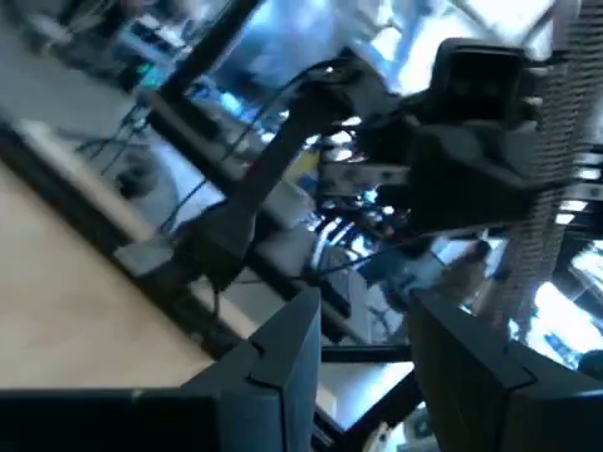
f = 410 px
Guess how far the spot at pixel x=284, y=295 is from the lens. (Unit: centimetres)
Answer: 95.2 cm
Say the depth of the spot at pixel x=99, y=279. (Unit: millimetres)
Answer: 569 mm
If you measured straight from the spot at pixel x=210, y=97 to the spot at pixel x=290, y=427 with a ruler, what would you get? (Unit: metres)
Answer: 1.004 m
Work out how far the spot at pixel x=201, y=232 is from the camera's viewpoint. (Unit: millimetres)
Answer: 590 mm
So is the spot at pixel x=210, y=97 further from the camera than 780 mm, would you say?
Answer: Yes
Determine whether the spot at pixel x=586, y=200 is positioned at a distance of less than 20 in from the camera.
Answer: Yes
